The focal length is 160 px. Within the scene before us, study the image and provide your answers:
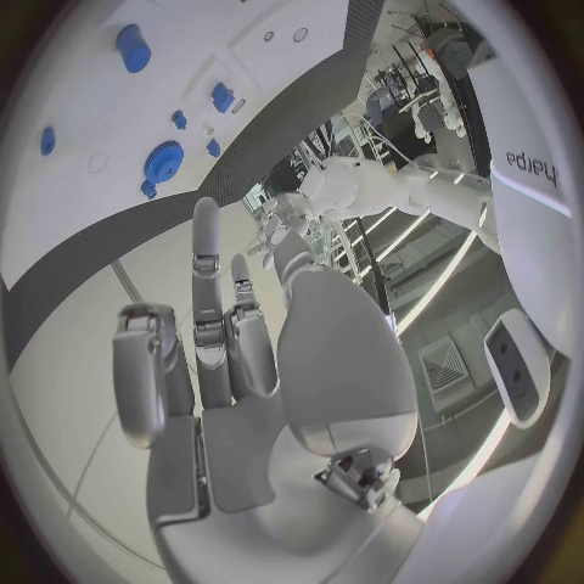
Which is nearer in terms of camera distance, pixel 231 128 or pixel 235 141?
pixel 231 128

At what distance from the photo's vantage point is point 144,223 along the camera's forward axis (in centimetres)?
26.1

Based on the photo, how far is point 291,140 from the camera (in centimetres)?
48.9

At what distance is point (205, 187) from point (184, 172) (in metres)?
0.14

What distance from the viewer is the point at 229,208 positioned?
1.37m

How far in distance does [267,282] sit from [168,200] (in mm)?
1227

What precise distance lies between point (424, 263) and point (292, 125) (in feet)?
12.46

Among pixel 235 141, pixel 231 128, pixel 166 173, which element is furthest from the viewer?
pixel 235 141

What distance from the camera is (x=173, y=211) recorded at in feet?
1.10

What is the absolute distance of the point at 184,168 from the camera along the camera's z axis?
0.23 meters

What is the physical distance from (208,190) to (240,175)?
5.17 inches

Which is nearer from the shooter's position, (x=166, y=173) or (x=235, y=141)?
(x=166, y=173)

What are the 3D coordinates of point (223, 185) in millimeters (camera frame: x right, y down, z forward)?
(-197, -268, 455)

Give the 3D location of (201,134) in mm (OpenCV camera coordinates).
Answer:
(-133, -199, 193)

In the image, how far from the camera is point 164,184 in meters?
0.22

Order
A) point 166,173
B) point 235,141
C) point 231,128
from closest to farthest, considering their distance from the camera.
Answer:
1. point 166,173
2. point 231,128
3. point 235,141

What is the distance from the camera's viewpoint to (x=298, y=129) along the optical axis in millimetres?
435

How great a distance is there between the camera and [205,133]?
19.7cm

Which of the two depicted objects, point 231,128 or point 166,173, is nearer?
point 166,173

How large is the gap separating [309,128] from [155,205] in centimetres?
52.3

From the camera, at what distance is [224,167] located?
1.175 ft

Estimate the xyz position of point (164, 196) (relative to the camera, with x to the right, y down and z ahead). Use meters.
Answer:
(-0.238, -0.151, 0.252)

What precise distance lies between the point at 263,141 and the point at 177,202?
258mm
